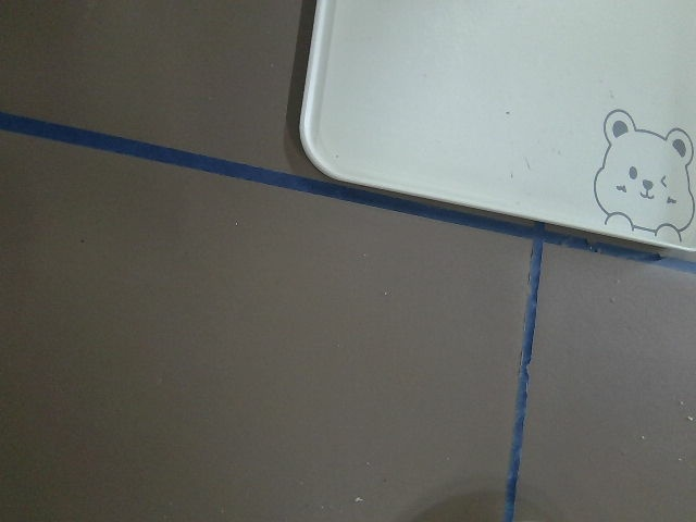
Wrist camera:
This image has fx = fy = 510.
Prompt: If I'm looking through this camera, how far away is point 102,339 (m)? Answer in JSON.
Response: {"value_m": 0.295}

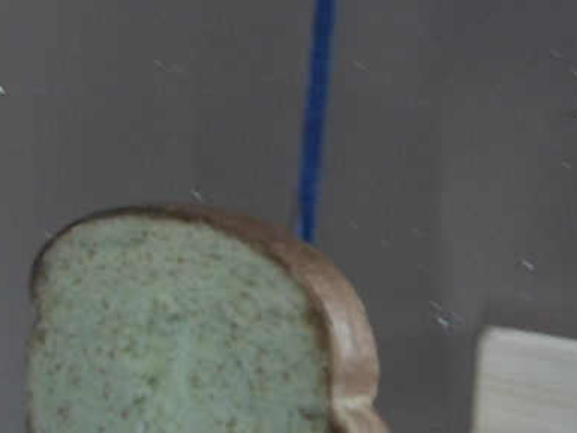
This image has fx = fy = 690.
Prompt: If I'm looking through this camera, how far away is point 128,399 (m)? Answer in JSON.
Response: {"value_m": 0.170}

